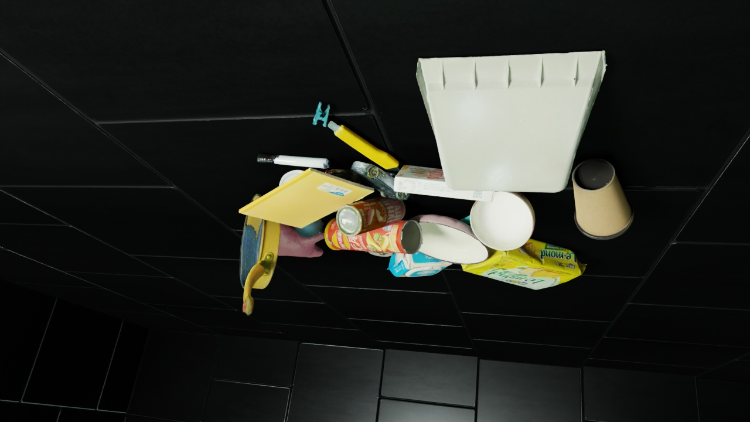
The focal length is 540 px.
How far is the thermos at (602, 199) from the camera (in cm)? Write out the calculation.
Edge pixels: (602, 159), (602, 240)
Physical size parallel to the image plane: about 13.0 cm
Size in pixels = 240 - 159 = 81 px
Depth = focal length * physical size / size in pixels = 540 * 13.0 / 81 = 86.7 cm
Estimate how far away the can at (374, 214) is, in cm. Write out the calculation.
Edge pixels: (337, 224), (404, 203)
Physical size parallel to the image plane: about 12.9 cm
Size in pixels = sqrt((404 - 337)^2 + (224 - 203)^2) = 70 px
Depth = focal length * physical size / size in pixels = 540 * 12.9 / 70 = 99.5 cm
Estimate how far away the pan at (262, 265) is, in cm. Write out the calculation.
Edge pixels: (260, 218), (249, 315)
Physical size parallel to the image plane: about 18.7 cm
Size in pixels = sqrt((260 - 249)^2 + (315 - 218)^2) = 98 px
Depth = focal length * physical size / size in pixels = 540 * 18.7 / 98 = 103.0 cm
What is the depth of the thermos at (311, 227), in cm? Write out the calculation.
Edge pixels: (287, 172), (313, 236)
Physical size parallel to the image plane: about 13.9 cm
Size in pixels = sqrt((313 - 287)^2 + (236 - 172)^2) = 69 px
Depth = focal length * physical size / size in pixels = 540 * 13.9 / 69 = 108.8 cm
